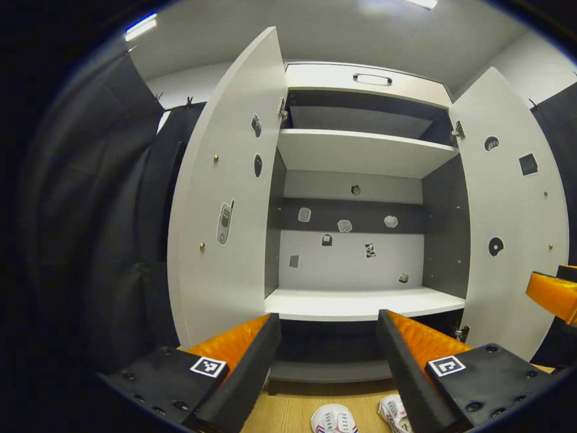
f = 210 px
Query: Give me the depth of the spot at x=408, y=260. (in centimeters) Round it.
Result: 61
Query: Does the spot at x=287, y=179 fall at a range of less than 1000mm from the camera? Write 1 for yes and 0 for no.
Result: 1
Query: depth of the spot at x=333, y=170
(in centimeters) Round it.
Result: 66
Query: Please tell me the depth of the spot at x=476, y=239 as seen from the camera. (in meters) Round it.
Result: 0.33
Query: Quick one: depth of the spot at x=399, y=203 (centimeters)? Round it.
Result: 63
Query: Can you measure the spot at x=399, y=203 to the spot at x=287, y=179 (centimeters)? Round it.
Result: 39
